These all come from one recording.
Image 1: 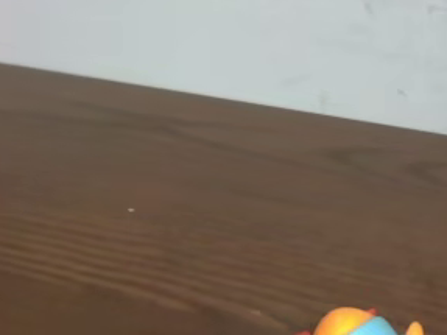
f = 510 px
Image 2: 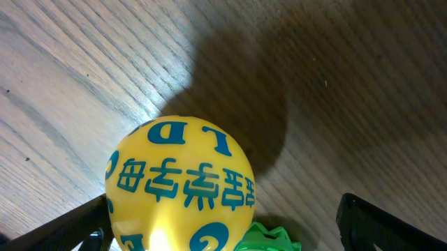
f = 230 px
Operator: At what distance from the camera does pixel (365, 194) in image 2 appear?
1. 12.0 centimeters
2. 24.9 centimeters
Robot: 1
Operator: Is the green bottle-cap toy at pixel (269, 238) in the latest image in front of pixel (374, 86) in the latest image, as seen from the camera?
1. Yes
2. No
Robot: 2
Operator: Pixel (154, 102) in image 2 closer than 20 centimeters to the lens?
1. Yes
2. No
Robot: 1
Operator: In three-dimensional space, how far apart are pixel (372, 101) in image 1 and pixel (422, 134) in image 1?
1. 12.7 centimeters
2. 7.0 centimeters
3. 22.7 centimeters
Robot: 2
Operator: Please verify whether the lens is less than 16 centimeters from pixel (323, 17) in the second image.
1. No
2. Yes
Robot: 2
